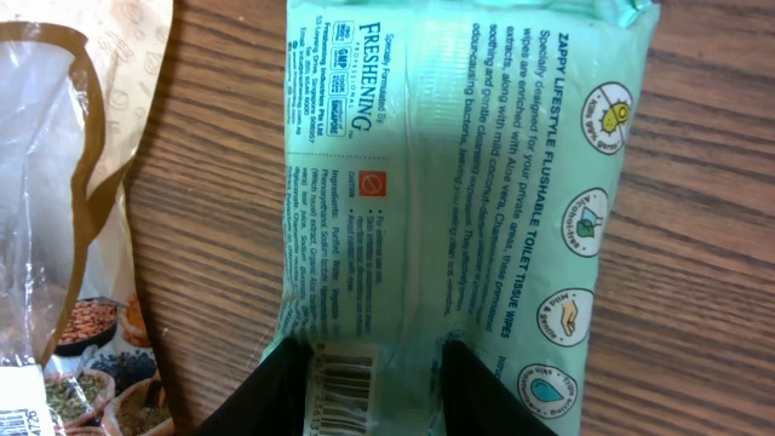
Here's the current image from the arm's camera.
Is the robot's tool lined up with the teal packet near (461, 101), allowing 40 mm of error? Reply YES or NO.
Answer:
NO
